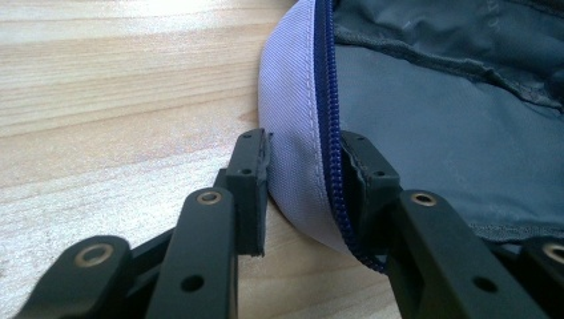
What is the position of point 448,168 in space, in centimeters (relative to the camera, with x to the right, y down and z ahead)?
(7.3, 0.4, 12.6)

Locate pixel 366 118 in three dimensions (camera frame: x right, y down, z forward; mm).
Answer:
(36, -17, 122)

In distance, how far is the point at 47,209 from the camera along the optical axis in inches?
3.34

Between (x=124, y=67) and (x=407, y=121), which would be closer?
(x=124, y=67)

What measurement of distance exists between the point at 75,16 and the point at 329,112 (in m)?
0.107

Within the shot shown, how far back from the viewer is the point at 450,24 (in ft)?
0.487

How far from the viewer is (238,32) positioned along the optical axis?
5.22 inches

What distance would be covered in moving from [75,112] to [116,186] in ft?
0.100

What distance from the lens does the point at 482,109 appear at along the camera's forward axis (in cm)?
15.6

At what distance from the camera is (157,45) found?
4.60 inches

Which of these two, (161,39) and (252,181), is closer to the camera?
(252,181)

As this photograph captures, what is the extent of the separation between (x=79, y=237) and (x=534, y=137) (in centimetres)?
21.9

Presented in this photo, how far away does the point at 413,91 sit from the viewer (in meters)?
0.141

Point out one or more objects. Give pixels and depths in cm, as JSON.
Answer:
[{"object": "blue zip", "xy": [325, 100], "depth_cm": 7.8}]

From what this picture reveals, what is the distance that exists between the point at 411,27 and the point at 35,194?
169mm

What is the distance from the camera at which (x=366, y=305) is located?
10.4 cm

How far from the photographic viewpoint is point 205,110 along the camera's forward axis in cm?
11.3

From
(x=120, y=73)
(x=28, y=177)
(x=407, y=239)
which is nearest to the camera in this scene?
(x=407, y=239)
